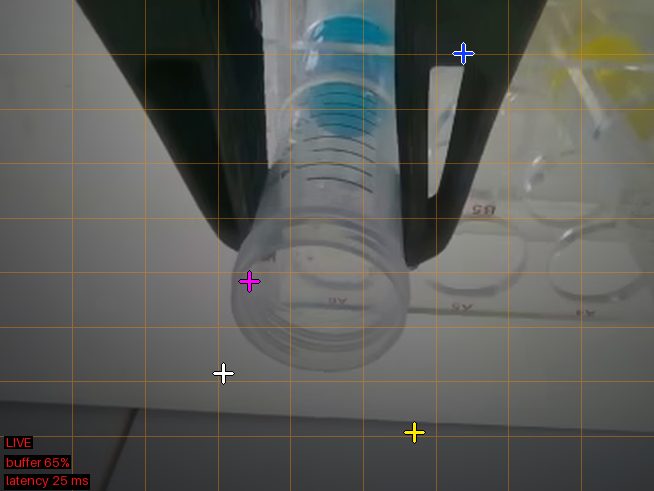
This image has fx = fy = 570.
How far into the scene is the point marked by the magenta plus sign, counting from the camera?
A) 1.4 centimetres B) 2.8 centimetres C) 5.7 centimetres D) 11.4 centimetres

D) 11.4 centimetres

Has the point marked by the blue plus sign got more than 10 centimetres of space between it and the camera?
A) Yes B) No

B) No

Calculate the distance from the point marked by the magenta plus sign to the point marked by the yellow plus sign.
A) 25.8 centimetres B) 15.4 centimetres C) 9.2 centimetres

A) 25.8 centimetres

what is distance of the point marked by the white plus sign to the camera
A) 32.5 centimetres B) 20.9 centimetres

A) 32.5 centimetres

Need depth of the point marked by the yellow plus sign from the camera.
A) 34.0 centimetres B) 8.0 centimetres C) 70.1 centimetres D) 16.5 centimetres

A) 34.0 centimetres

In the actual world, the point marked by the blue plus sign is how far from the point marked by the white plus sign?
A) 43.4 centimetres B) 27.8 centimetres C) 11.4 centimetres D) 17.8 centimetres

B) 27.8 centimetres

